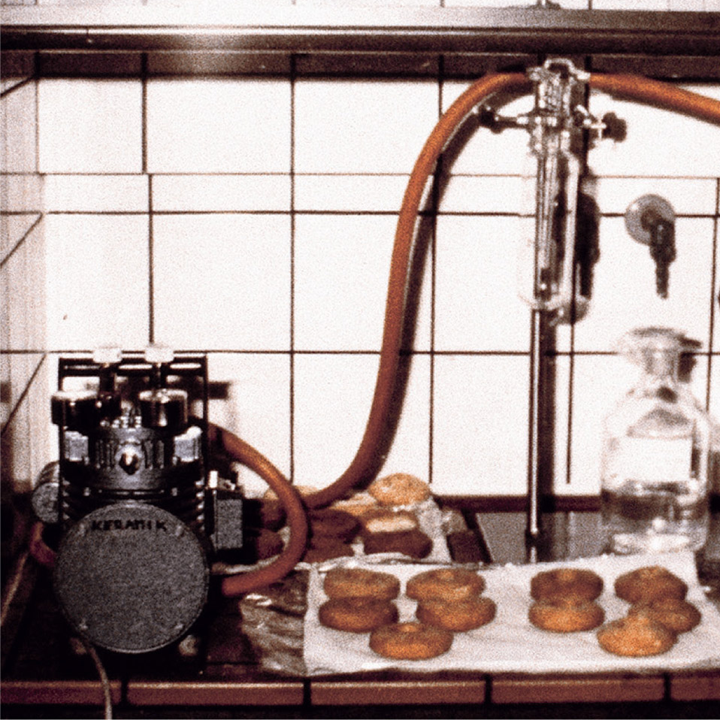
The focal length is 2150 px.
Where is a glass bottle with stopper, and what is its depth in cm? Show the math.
Position in the image: (657, 454)
Opposite edges: (655, 551), (662, 328)
Size in pixels = √((662 - 655)² + (551 - 328)²) = 223 px
Real size ≈ 21.8 cm
Depth = focal length · real size / size in pixels = 2150 · 21.8 / 223 = 210.2 cm
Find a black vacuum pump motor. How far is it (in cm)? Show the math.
Position in the image: (134, 498)
Opposite edges: (132, 356), (139, 651)
Size in pixels = √((139 - 132)² + (651 - 356)²) = 295 px
Real size ≈ 25.0 cm
Depth = focal length · real size / size in pixels = 2150 · 25.0 / 295 = 182.2 cm
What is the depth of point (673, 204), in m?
2.24
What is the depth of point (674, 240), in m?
2.25
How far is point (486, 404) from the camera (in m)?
2.27
